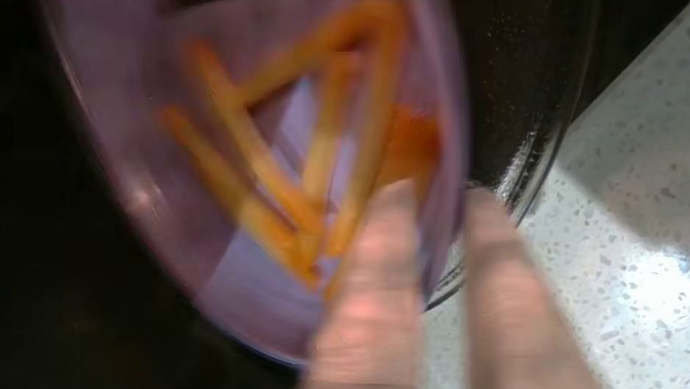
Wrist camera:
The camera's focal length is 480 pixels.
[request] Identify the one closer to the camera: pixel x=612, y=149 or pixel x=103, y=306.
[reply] Pixel x=612, y=149.
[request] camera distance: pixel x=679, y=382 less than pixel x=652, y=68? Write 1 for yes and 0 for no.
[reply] 0
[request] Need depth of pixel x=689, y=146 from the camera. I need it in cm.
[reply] 16 centimetres.
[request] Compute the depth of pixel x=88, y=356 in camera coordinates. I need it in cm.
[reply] 27 centimetres.
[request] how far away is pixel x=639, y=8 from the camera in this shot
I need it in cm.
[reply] 15 centimetres.
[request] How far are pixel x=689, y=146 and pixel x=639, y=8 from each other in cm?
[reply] 5 centimetres.
